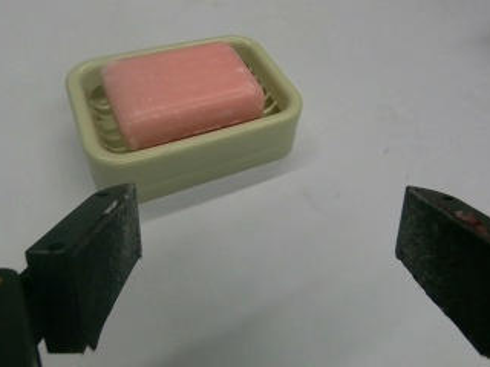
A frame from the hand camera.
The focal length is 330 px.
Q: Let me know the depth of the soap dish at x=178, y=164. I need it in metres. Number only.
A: 0.169
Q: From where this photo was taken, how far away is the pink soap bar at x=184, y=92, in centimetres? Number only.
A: 16.6
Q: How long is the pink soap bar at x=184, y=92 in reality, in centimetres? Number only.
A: 7.5
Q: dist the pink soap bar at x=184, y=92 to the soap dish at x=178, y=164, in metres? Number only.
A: 0.036
